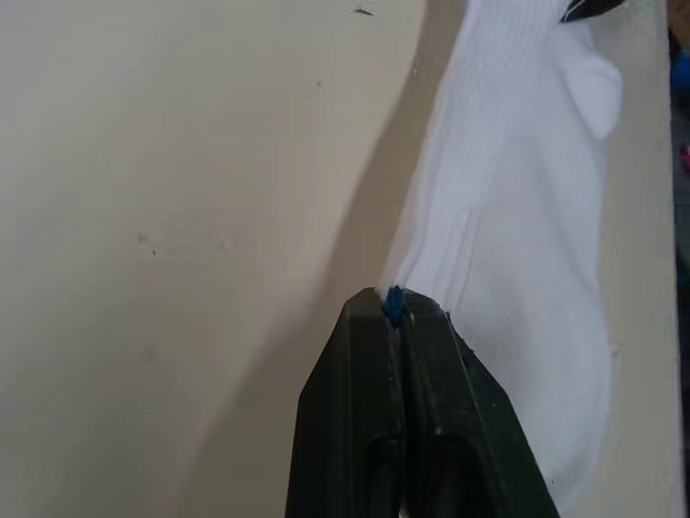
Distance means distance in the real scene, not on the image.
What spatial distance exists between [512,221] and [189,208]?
0.087 m

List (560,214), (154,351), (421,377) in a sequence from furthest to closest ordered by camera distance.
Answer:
1. (560,214)
2. (154,351)
3. (421,377)

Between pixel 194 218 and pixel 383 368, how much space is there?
0.226 feet

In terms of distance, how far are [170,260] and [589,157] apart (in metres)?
0.145

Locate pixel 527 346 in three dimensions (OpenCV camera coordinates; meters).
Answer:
(0.044, 0.022, 0.103)

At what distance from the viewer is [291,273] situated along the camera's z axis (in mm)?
111

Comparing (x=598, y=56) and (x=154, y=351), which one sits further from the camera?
(x=598, y=56)

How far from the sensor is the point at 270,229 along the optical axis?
114mm

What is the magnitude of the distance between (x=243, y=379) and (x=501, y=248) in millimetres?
73

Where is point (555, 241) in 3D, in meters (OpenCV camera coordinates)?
(0.062, -0.005, 0.124)

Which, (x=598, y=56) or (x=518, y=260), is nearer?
(x=518, y=260)

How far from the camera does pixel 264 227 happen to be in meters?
0.114

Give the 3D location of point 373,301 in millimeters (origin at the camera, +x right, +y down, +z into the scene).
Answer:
(5, 8, 81)

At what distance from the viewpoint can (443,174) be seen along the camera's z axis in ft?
0.364

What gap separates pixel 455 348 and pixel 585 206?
0.104 m

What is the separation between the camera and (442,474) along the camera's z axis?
0.058m

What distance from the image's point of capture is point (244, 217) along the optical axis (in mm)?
114

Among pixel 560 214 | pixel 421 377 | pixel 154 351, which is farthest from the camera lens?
pixel 560 214

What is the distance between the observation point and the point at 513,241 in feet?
0.377

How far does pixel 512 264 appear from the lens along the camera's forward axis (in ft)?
0.364

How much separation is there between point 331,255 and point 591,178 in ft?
0.333

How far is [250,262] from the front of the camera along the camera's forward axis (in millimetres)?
109
